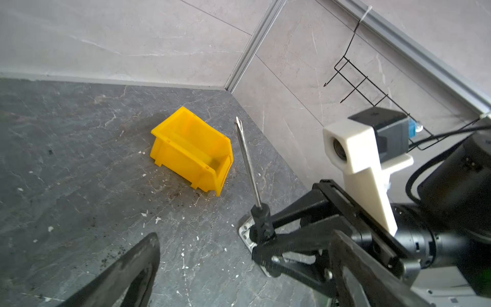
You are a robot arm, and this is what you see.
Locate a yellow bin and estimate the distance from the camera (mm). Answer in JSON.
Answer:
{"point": [183, 162], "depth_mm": 356}
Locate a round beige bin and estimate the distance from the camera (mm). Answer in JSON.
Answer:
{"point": null, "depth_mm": null}
